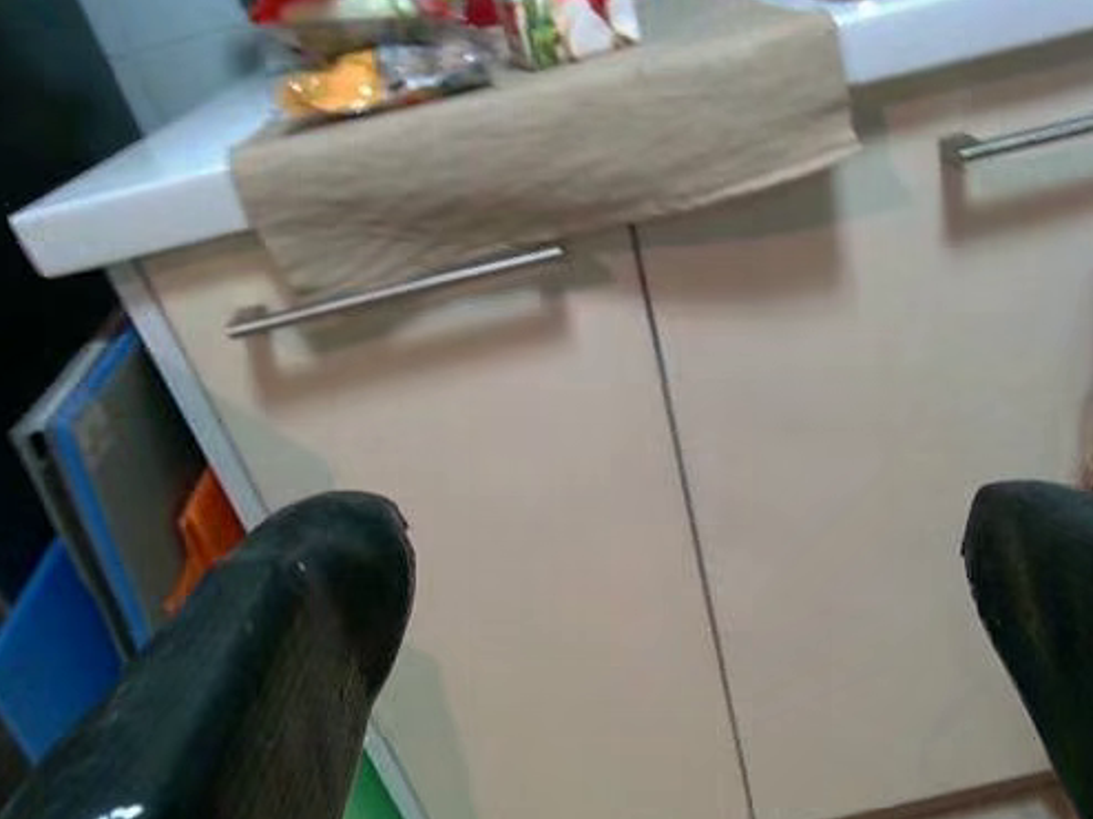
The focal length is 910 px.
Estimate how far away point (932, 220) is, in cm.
54.9
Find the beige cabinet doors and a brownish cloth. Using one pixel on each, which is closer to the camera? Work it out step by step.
Beige cabinet doors: pixel (788, 443), depth ≈ 62.7 cm
Brownish cloth: pixel (547, 140), depth ≈ 47.8 cm
Comparison: 47.8 < 62.7
Closer: brownish cloth
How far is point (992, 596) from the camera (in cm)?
9.7
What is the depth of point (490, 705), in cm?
73.1
